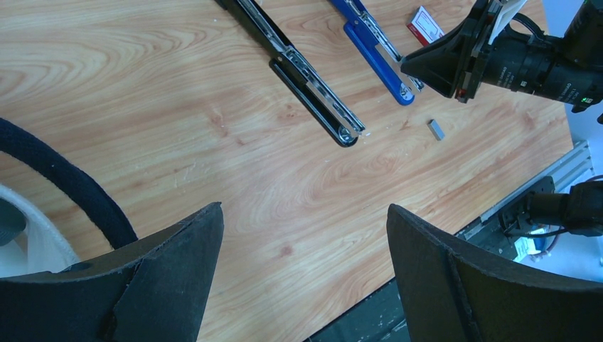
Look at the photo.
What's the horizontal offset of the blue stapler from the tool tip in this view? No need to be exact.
83 mm to the right
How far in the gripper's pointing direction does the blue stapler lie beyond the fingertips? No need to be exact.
332 mm
